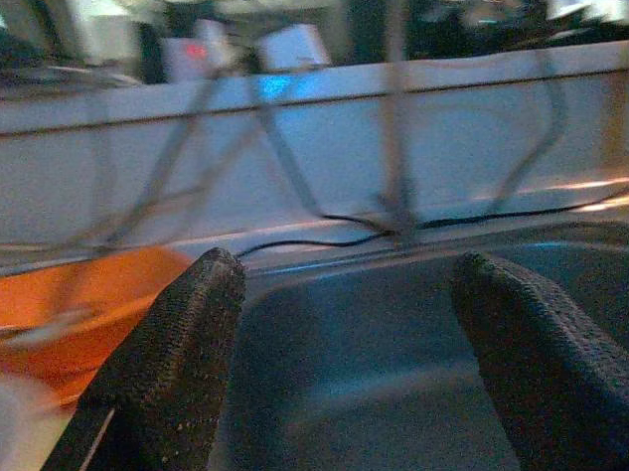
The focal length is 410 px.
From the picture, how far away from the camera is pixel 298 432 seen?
44.5 centimetres

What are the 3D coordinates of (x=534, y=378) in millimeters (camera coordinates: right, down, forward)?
(38, 25, 69)

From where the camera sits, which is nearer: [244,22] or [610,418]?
[610,418]

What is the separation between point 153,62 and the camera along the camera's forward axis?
523mm

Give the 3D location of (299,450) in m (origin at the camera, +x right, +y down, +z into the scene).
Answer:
(-0.016, 0.232, 0.429)

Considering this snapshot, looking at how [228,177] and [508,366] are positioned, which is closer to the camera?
[508,366]

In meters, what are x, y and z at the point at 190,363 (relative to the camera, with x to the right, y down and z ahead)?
(-0.021, 0.022, 0.068)

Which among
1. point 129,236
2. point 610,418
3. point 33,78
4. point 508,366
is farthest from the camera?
point 129,236

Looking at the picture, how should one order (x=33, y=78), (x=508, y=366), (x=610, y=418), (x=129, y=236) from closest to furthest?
(x=610, y=418) < (x=508, y=366) < (x=33, y=78) < (x=129, y=236)

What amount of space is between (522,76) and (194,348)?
0.600m

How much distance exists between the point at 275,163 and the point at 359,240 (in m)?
0.155

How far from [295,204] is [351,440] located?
0.969 ft

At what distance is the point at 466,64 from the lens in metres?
0.512

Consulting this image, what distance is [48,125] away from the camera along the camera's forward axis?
456mm

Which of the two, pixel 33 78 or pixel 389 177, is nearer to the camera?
pixel 33 78

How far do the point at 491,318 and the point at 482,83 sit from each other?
0.531 meters

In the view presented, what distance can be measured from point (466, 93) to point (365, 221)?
21.8cm

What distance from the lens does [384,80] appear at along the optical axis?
1.622 feet

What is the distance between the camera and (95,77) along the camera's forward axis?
446 mm

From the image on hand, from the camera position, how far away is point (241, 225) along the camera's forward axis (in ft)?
1.774

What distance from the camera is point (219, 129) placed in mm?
491

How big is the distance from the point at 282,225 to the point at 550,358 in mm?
493

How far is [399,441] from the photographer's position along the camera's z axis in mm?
439
